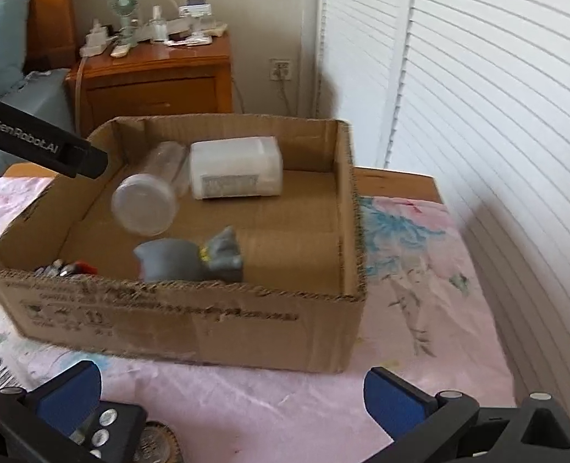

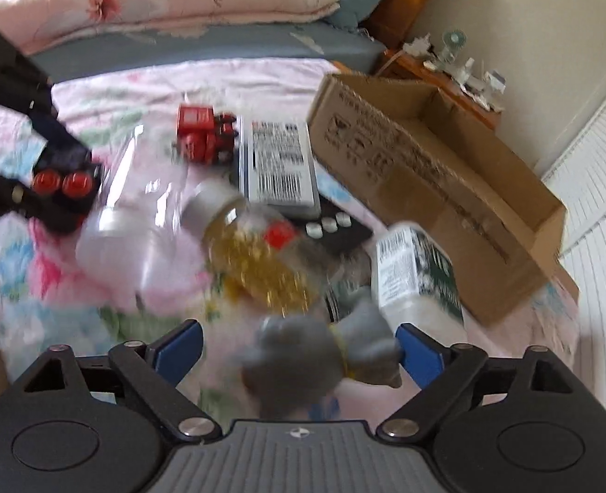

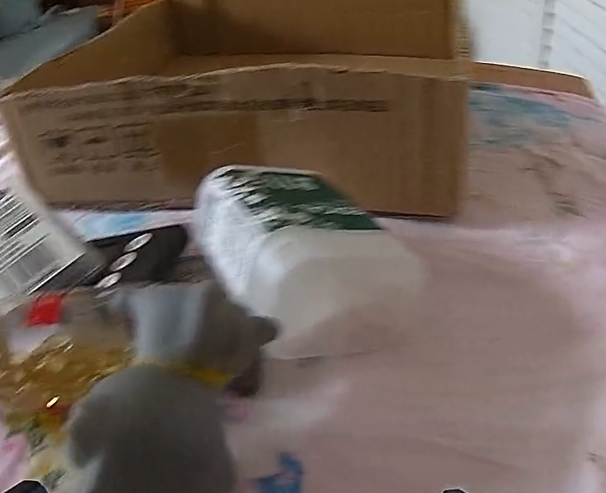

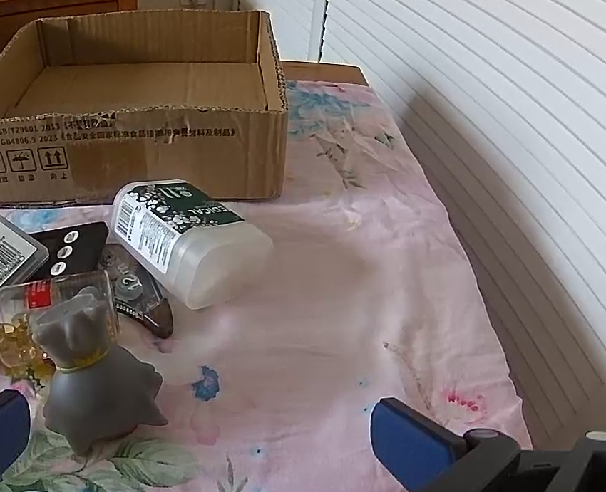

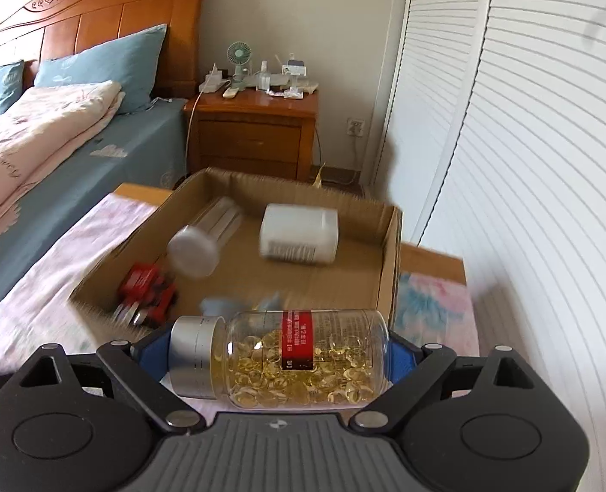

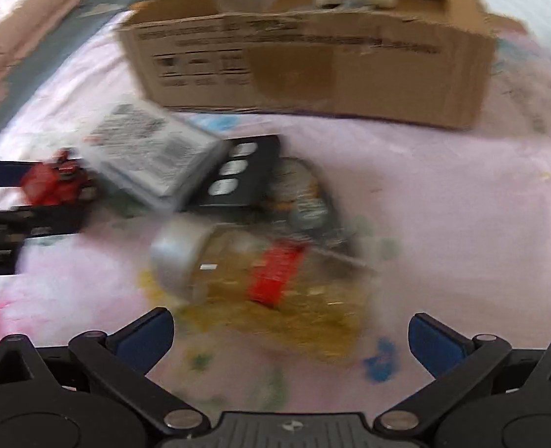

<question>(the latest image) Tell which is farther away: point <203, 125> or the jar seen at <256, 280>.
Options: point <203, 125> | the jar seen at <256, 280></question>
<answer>point <203, 125></answer>
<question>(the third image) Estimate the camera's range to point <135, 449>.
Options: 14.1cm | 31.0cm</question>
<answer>14.1cm</answer>
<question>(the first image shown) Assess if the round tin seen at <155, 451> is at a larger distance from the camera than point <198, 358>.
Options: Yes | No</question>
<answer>No</answer>
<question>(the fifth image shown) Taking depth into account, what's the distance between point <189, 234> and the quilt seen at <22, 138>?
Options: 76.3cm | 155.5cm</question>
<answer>76.3cm</answer>
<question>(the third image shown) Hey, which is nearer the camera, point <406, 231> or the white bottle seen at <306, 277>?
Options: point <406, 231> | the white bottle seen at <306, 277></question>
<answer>the white bottle seen at <306, 277></answer>
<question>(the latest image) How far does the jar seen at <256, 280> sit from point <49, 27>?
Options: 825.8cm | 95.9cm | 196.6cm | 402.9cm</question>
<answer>95.9cm</answer>
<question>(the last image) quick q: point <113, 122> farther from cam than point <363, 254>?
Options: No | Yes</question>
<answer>Yes</answer>
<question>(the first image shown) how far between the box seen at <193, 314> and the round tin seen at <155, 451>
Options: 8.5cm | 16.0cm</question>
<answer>8.5cm</answer>
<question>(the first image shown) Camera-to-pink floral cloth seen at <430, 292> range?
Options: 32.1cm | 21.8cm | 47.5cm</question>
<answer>32.1cm</answer>
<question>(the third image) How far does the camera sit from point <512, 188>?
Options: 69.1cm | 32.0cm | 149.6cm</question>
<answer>32.0cm</answer>
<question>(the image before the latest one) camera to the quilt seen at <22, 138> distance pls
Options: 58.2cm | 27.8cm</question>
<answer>58.2cm</answer>
